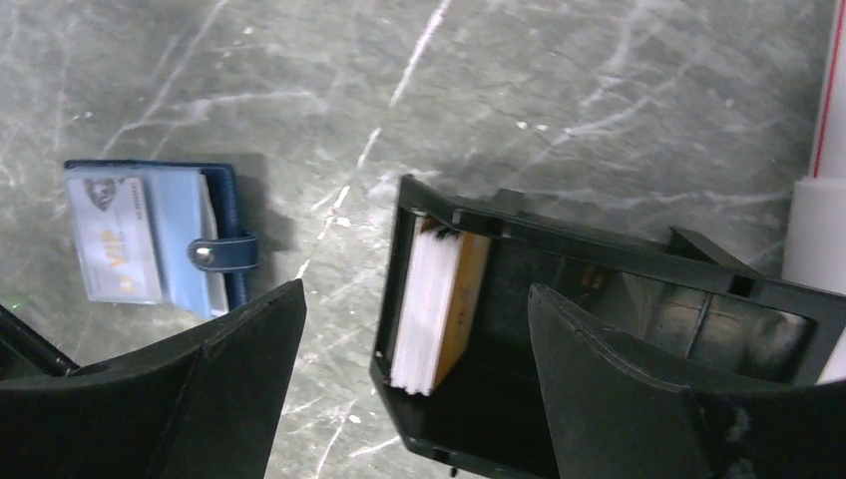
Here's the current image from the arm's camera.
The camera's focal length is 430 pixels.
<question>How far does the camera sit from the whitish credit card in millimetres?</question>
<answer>Approx. 298 mm</answer>
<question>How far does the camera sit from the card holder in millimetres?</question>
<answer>Approx. 253 mm</answer>
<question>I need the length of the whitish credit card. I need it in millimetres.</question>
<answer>Approx. 88 mm</answer>
